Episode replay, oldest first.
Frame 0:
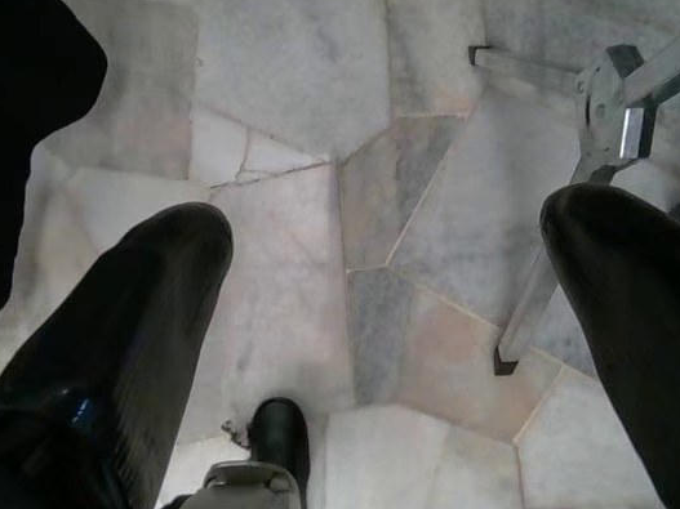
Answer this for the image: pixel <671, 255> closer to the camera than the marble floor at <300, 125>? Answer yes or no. Yes.
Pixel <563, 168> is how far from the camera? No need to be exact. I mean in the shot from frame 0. 27 inches or so.
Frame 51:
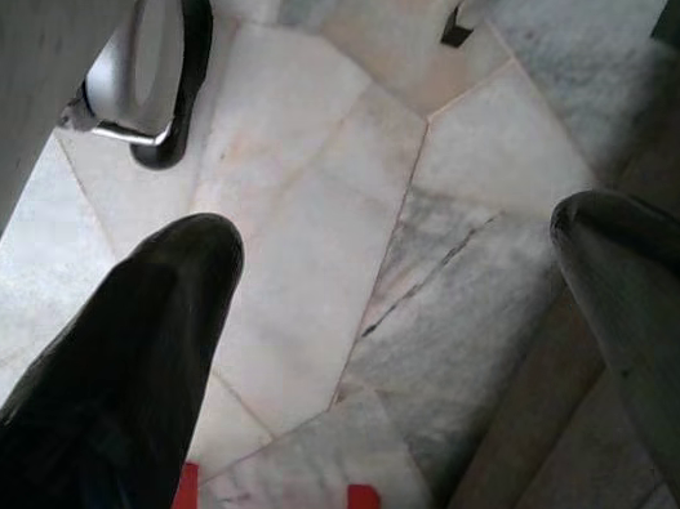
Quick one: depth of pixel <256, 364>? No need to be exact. 27 inches from the camera.
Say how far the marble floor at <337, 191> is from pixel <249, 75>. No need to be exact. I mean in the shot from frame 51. I'd say 6 inches.
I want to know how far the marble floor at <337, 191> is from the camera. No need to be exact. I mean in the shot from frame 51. Its depth is about 24 inches.
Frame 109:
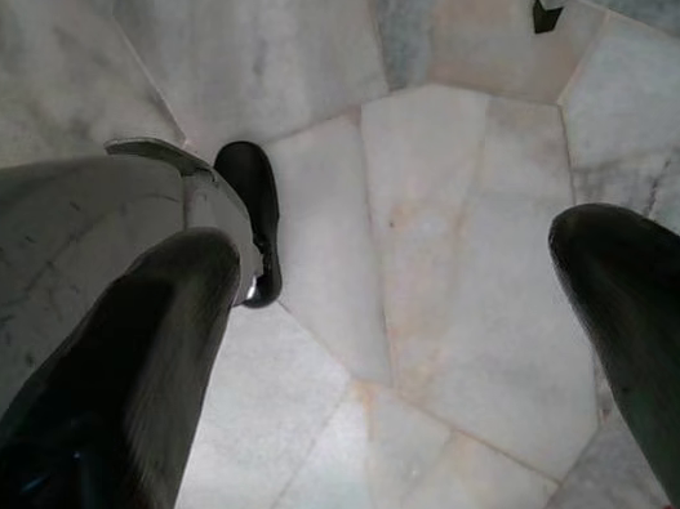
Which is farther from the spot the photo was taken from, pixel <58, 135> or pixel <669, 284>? My answer is pixel <58, 135>.
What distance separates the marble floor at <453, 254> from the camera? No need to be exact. Estimated at 25 inches.
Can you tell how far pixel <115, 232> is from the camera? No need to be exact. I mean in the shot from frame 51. It's roughly 24 inches from the lens.
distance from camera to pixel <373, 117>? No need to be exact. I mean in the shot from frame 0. 28 inches, roughly.
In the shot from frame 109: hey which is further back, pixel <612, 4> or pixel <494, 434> It would be pixel <494, 434>.
